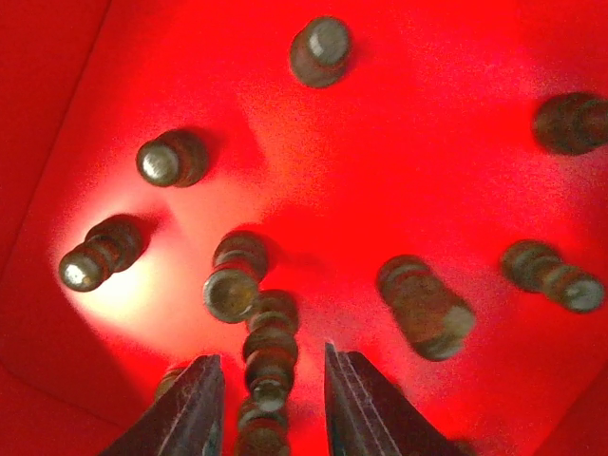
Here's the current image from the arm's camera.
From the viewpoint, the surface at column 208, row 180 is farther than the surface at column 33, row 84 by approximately 0.03 m.
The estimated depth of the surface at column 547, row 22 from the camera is 0.11 m.
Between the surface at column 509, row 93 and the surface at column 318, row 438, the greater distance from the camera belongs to the surface at column 318, row 438.
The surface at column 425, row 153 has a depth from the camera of 0.12 m.
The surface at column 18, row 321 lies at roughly 0.12 m from the camera.
